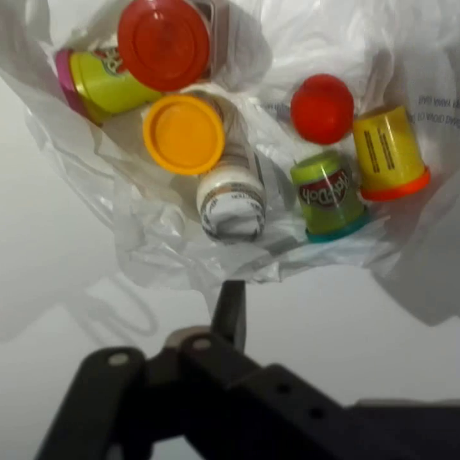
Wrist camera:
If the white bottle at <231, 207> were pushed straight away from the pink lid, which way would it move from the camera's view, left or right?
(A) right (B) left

(A)

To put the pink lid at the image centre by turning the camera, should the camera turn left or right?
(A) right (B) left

(B)

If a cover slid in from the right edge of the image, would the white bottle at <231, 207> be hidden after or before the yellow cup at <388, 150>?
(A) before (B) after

(B)

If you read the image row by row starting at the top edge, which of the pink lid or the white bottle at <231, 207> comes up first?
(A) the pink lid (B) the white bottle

(A)

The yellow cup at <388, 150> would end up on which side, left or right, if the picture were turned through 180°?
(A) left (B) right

(A)

